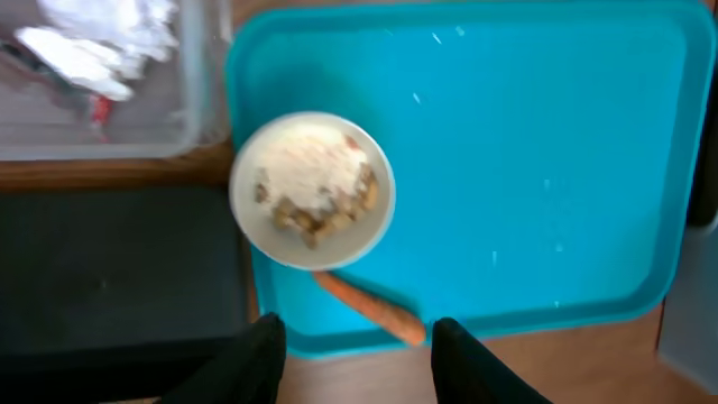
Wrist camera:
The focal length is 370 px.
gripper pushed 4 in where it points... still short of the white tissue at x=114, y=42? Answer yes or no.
Yes
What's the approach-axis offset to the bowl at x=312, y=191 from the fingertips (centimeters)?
19.8
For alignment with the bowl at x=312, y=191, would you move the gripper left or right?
left
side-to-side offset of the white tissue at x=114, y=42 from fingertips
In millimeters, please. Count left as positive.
162
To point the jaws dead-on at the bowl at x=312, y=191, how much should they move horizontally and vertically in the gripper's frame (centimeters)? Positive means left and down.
[3.8, 4.9]
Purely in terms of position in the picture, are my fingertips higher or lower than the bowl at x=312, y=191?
Lower
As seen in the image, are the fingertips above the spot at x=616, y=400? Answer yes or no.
Yes
